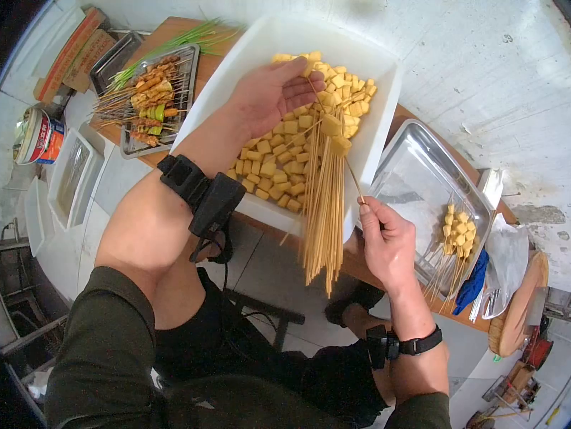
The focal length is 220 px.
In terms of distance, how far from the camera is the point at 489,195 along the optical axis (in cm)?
41.9

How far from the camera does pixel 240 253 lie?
2.451ft

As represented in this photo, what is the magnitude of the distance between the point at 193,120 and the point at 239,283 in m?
0.581

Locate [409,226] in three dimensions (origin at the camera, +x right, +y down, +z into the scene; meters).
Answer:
(0.153, 0.015, 0.240)

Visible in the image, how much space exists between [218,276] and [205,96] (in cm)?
60.4

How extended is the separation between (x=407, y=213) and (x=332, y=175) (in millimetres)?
235

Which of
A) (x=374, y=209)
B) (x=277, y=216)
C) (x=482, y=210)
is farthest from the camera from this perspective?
(x=482, y=210)

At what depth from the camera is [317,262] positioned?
307 mm

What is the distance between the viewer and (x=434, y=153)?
0.436 metres

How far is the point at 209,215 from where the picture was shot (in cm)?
22.2

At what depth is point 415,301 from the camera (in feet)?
0.782

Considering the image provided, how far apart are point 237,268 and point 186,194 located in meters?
0.566

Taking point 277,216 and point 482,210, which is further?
point 482,210

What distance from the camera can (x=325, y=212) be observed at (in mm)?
332

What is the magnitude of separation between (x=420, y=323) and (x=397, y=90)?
40.2 cm

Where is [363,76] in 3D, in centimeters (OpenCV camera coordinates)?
(17.6, -32.6, 41.5)

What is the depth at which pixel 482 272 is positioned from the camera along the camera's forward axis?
436 millimetres

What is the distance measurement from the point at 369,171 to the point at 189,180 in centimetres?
26.7

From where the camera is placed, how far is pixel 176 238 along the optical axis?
0.222 meters

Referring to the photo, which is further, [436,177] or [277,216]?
[436,177]

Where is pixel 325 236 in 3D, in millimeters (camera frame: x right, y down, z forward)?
(59, 33, 319)

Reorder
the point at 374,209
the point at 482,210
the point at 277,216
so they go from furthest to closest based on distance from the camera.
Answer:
the point at 482,210, the point at 277,216, the point at 374,209
